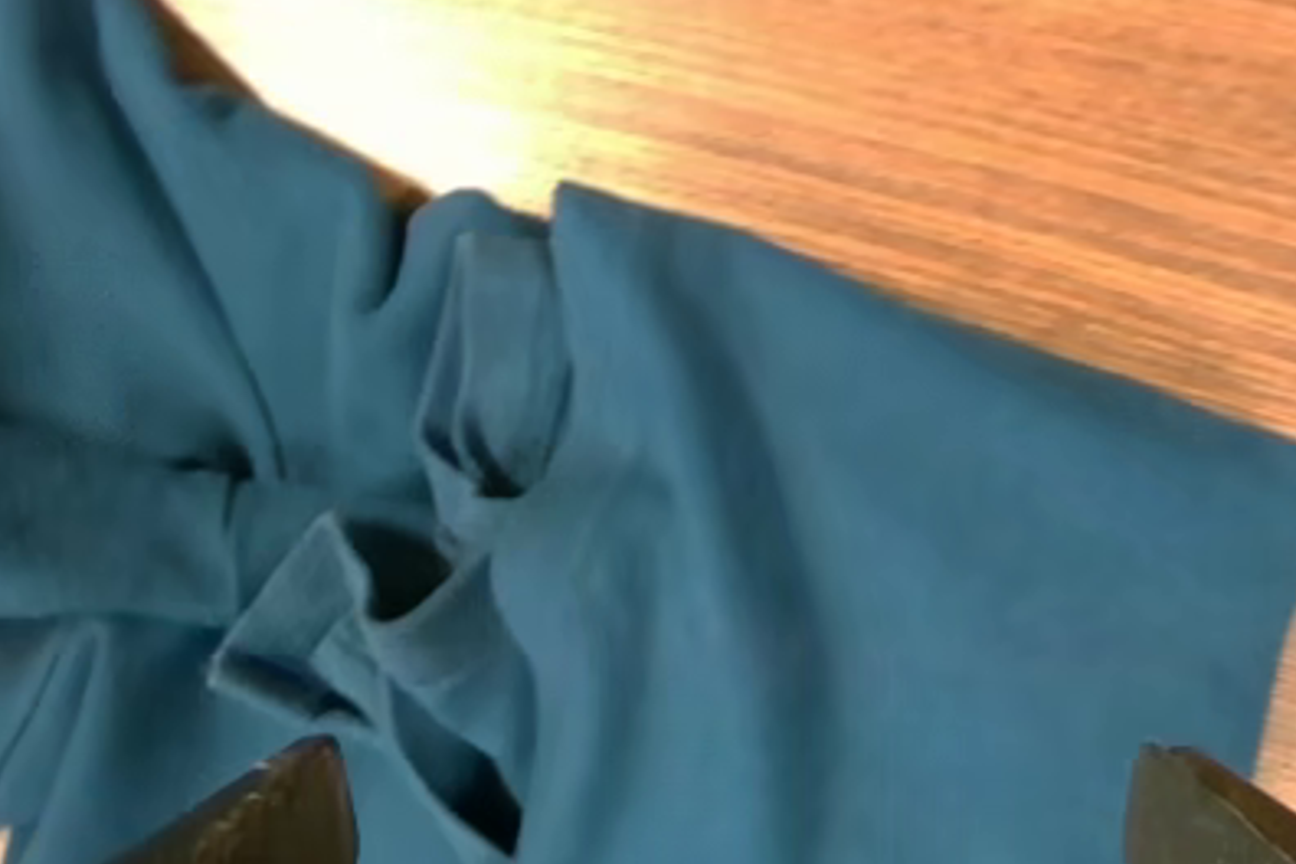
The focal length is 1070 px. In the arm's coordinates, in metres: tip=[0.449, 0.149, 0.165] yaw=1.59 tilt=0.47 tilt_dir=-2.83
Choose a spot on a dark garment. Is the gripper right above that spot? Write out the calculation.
Dark garment: pixel (741, 580)
Spot straight below the gripper: (862, 562)
Offset right in the picture: about -0.029 m
Offset up in the picture: about -0.004 m
Picture right, in the arm's axes = (cos(yaw), sin(yaw)) = (cos(1.59), sin(1.59)) = (-0.019, 1.000)
Picture up, in the arm's axes = (-sin(yaw), cos(yaw)) = (-1.000, -0.019)
Move = offset right * picture right + offset up * picture up = -0.029 * (-0.019, 1.000) + (-0.004) * (-1.000, -0.019) = (0.005, -0.029) m
New position = tip + move = (0.449, 0.149) + (0.005, -0.029) = (0.454, 0.120) m
Length of the move = sqrt(0.005^2 + (-0.029)^2) = 0.029 m
Lined up (within 0.02 m)? 0.029 >= 0.02, so no
